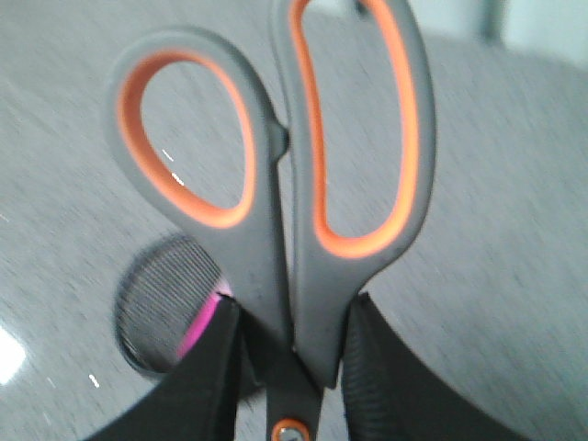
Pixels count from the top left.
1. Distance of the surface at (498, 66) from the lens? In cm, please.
43.5 cm
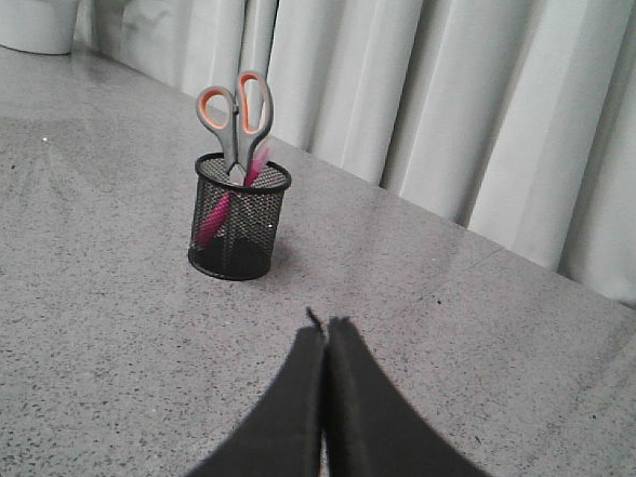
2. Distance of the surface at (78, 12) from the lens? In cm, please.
122.8 cm
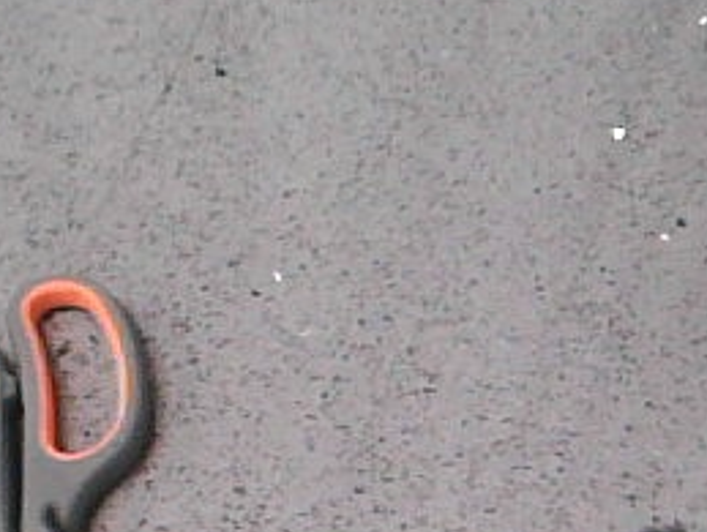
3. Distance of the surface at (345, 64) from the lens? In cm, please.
47.6 cm
